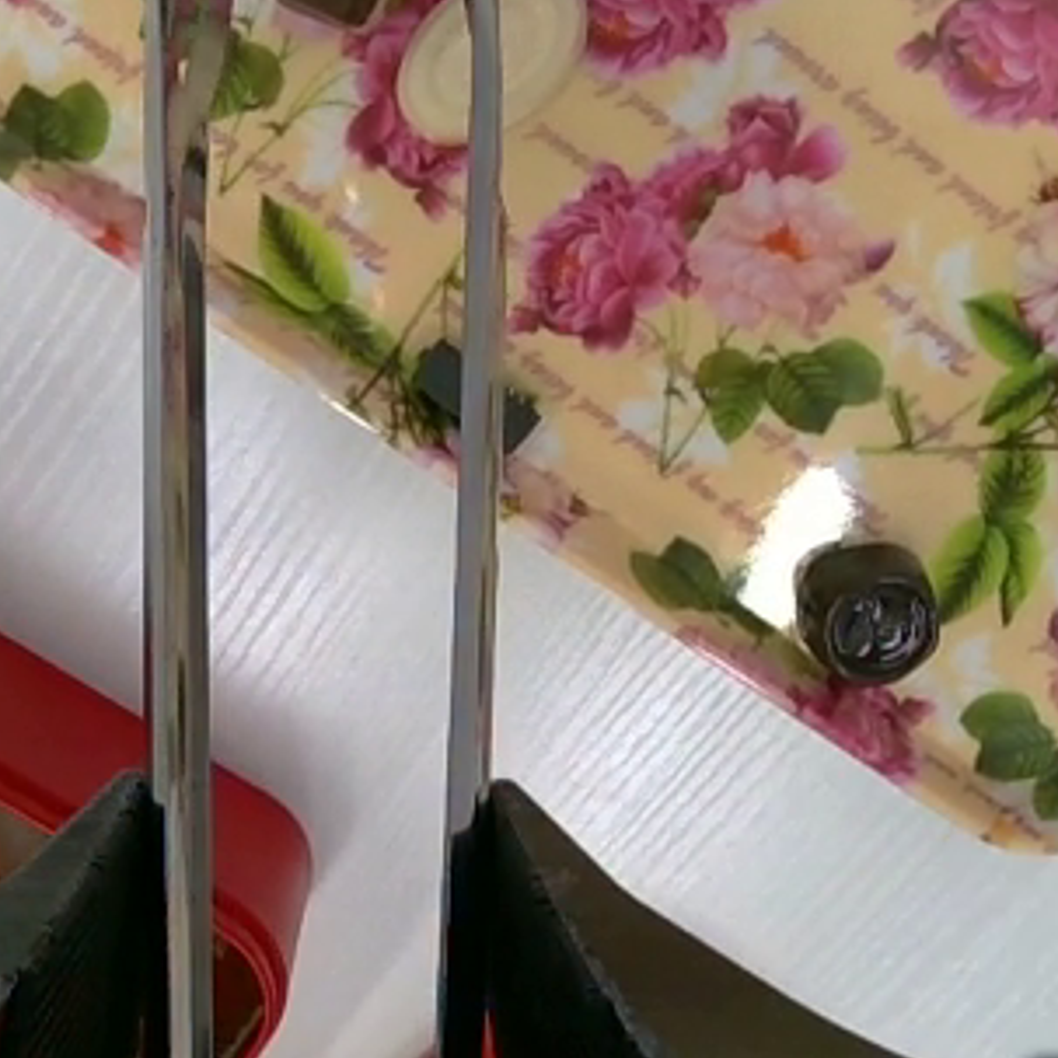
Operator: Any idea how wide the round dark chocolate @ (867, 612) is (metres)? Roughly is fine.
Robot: 0.03
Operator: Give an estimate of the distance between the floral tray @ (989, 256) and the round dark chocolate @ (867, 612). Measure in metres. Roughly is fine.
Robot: 0.07
